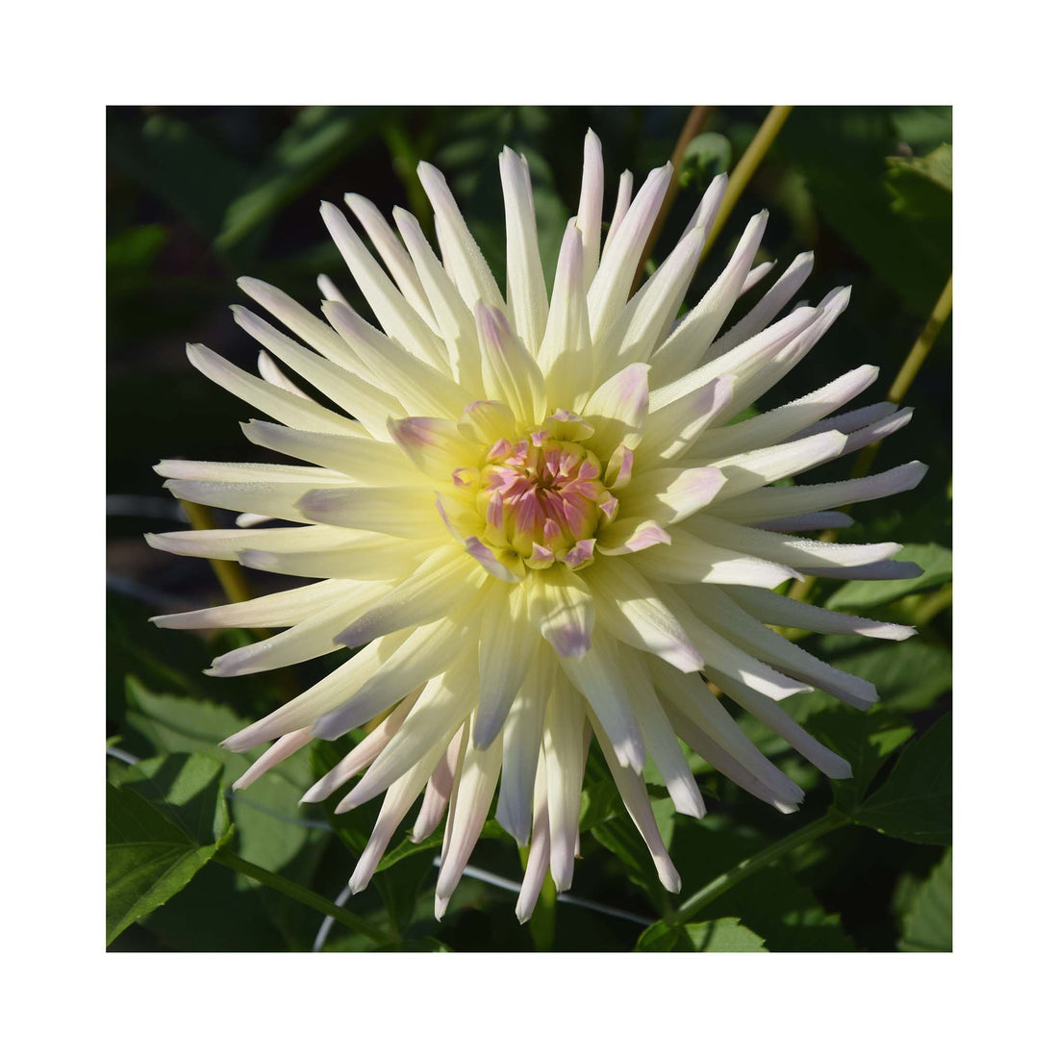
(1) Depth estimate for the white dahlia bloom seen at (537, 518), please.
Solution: approximately 0.304m
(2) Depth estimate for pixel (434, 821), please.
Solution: approximately 0.315m
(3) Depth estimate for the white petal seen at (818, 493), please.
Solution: approximately 0.305m
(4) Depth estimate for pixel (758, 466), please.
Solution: approximately 0.296m
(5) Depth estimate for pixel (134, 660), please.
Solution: approximately 0.424m
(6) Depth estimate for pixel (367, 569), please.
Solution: approximately 0.304m
